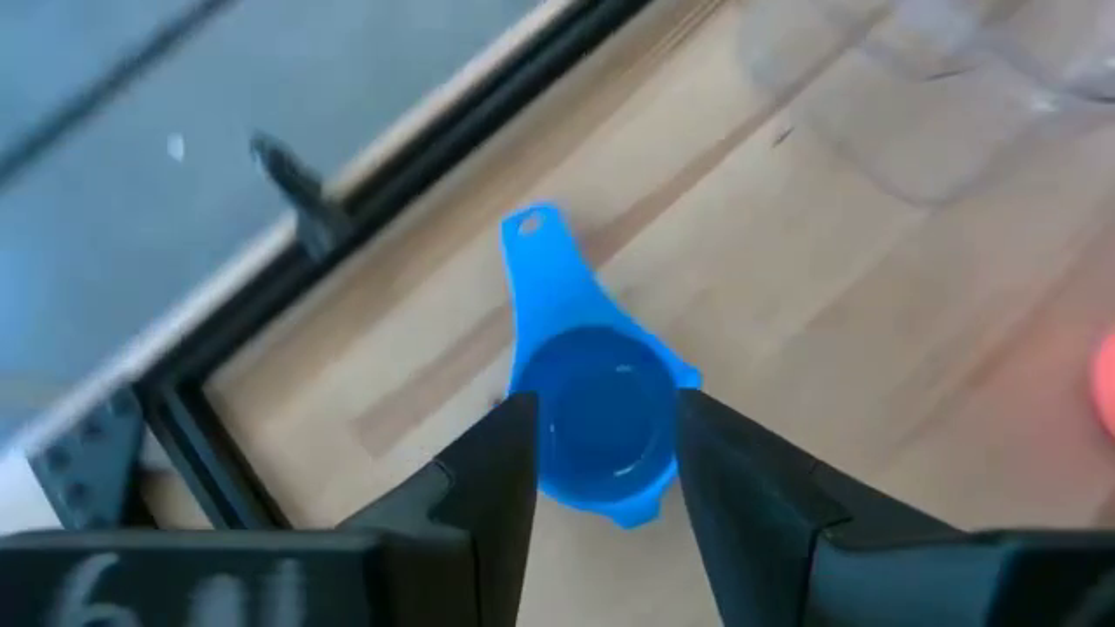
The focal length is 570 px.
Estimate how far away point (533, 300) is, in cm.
23.8
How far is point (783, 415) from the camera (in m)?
0.261
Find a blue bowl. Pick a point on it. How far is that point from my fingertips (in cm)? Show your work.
Where the fingertips would meet: at (613, 417), depth ≈ 11.0 cm
Blue bowl: at (596, 418), depth ≈ 24.5 cm
Forward = object depth - fingertip depth = 24.5 - 11.0 = 13.5 cm
Right of the fingertips ≈ 0.5 cm
Down from the fingertips ≈ 2.4 cm
Straight-line distance = sqrt(forward^2 + right^2 + down^2) = sqrt(13.5^2 + 0.5^2 + 2.4^2) = 13.7 cm
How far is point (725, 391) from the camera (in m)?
0.266
